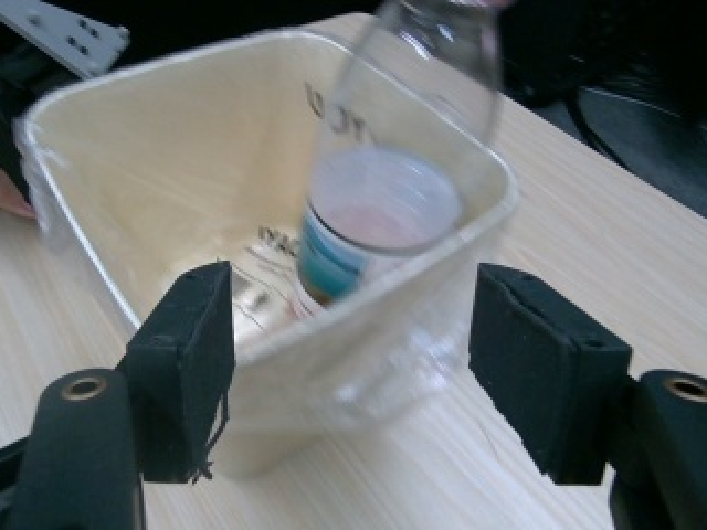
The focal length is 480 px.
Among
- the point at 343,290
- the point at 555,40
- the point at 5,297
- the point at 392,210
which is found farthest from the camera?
the point at 555,40

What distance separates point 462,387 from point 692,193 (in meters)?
1.54

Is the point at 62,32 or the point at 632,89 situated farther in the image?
the point at 632,89

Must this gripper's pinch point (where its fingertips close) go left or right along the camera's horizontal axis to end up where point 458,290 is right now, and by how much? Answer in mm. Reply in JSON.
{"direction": "right", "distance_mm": 43}

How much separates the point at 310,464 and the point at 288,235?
0.15 meters

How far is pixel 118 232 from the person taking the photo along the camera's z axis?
0.25 m

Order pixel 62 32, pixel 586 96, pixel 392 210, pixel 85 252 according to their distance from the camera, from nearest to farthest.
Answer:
pixel 85 252, pixel 392 210, pixel 62 32, pixel 586 96

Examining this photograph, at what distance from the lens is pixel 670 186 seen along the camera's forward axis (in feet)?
4.92

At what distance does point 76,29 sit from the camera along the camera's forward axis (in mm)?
255

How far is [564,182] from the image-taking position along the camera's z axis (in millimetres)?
438

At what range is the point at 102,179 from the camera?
22.8cm

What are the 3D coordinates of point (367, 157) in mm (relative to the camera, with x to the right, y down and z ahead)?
(5, -37, 165)

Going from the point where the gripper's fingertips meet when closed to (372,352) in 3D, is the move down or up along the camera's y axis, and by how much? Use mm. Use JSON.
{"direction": "down", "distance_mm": 27}

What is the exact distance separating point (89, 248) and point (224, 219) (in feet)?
0.54

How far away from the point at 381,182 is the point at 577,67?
1771 millimetres

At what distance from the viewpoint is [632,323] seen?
34.5cm

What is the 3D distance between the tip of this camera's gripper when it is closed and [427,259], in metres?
0.06

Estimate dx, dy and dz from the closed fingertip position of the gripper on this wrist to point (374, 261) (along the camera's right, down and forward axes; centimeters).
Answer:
(0.9, -0.8, 7.1)

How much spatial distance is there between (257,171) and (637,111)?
1.85 meters

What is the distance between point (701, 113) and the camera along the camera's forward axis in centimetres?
156.8

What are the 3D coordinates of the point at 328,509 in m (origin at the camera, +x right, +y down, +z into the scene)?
(-0.013, 0.122, 0.239)

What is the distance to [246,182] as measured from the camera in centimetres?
30.0

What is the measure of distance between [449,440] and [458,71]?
200 millimetres

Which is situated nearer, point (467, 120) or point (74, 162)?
point (467, 120)

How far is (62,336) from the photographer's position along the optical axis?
274mm

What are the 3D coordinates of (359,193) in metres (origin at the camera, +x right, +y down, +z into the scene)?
(0.002, -0.026, 0.172)
